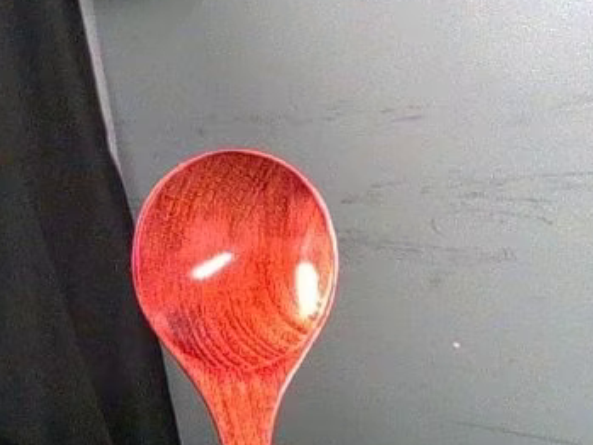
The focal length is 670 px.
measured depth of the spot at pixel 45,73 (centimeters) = 80
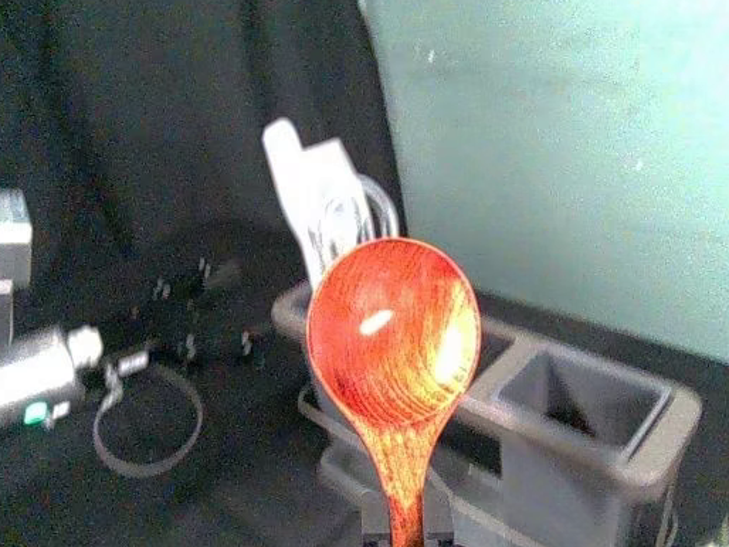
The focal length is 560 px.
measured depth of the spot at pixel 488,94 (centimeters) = 84
